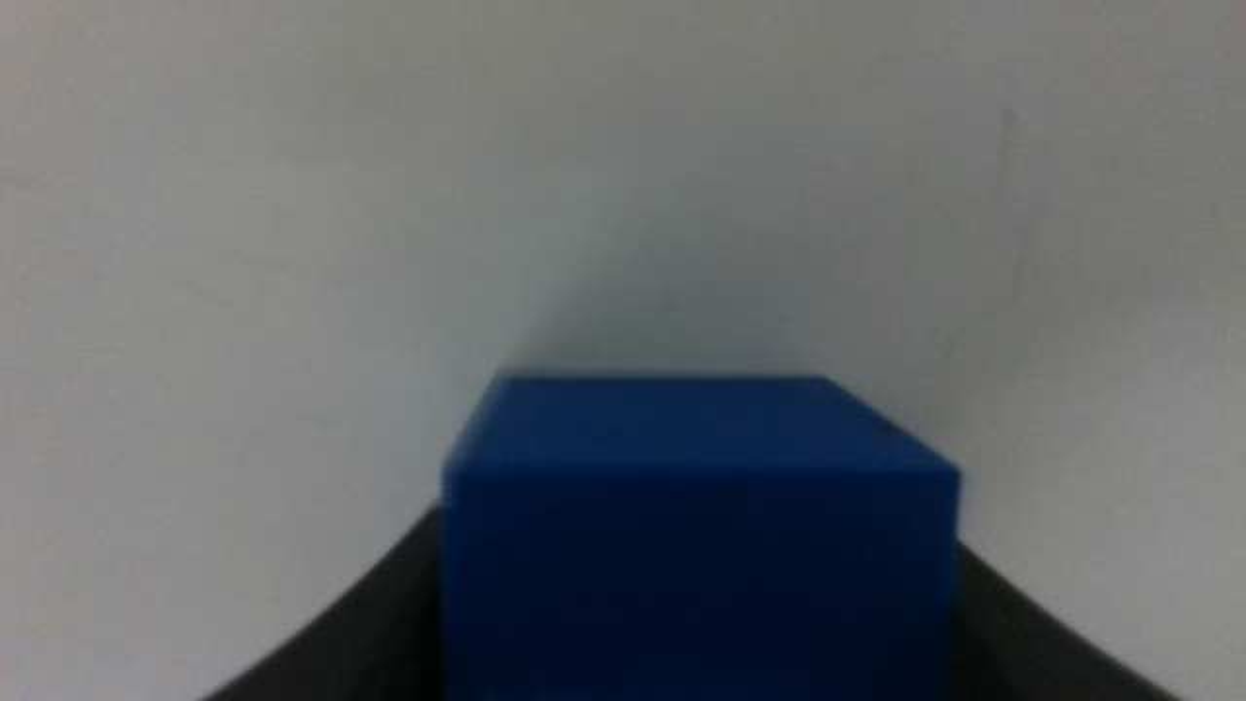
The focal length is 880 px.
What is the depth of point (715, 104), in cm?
14.3
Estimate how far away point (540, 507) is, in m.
0.09
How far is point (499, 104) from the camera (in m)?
0.14
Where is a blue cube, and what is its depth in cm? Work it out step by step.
Pixel: (697, 546)
Edge pixels: (444, 538), (954, 538)
Span in the image = 954 - 444 = 510 px
Real span: about 5.5 cm
Distance = focal length * real span / span in the image = 880 * 5.5 / 510 = 9.5 cm
